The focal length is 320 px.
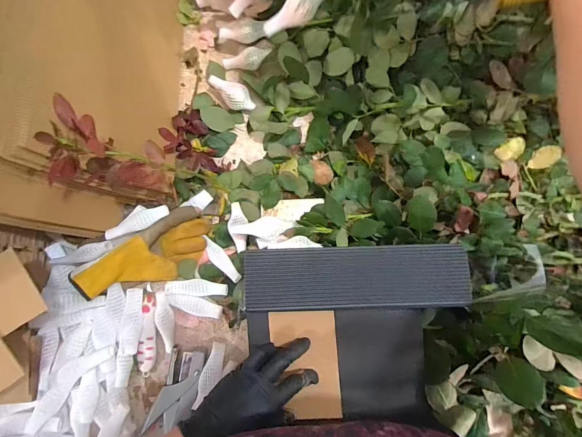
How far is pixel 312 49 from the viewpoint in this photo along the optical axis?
1.692ft

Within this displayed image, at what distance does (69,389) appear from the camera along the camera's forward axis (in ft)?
1.388

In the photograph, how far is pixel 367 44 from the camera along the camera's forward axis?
506 mm

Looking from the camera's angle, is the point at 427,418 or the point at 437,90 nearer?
the point at 427,418

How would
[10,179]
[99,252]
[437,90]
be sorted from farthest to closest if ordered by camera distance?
1. [437,90]
2. [99,252]
3. [10,179]

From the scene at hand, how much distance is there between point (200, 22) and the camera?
565 mm

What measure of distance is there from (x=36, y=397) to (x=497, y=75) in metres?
0.767

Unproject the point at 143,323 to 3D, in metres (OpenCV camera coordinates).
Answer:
(-0.214, 0.152, 0.460)

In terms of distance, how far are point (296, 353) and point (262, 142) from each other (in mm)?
329

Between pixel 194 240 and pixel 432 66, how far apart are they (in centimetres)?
45.7

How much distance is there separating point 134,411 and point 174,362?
0.098 m

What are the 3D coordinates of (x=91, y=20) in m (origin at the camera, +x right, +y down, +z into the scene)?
(-0.253, -0.251, 0.405)

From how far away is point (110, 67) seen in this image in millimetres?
437

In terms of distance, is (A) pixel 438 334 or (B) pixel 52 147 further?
(A) pixel 438 334

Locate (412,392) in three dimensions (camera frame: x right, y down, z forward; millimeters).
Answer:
(144, 208, 391)

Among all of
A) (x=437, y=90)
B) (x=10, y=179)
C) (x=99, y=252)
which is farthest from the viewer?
(x=437, y=90)

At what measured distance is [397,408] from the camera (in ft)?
1.284

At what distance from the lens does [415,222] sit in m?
0.393

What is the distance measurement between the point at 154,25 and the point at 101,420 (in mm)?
575

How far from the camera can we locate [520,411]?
0.445 meters

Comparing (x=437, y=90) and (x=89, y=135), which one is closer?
(x=89, y=135)

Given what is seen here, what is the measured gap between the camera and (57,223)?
0.421 meters

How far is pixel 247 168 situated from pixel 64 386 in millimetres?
392
